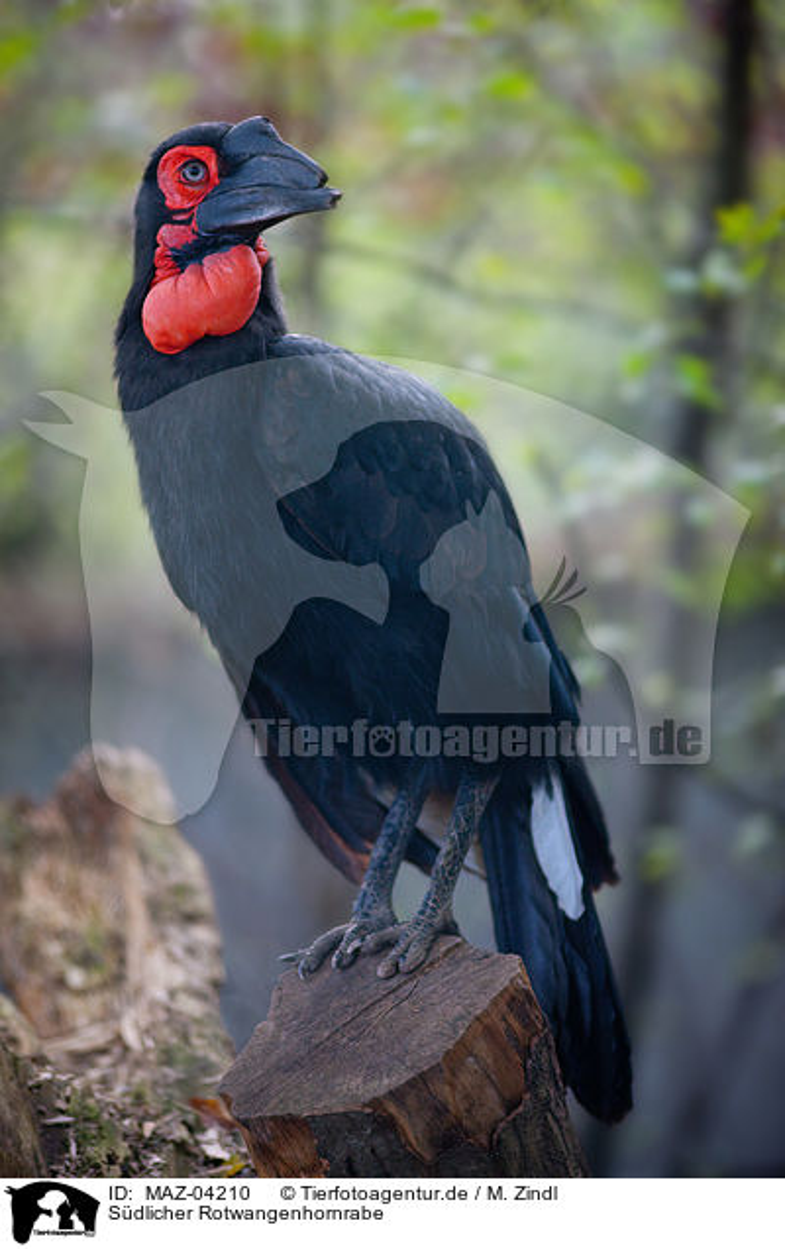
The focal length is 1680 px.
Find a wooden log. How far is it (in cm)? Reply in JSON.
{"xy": [405, 1075], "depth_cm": 127.1}
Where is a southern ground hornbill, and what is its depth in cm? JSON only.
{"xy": [383, 637], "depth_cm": 140.2}
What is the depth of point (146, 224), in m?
1.402
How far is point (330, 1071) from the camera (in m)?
1.313
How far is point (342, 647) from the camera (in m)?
1.410
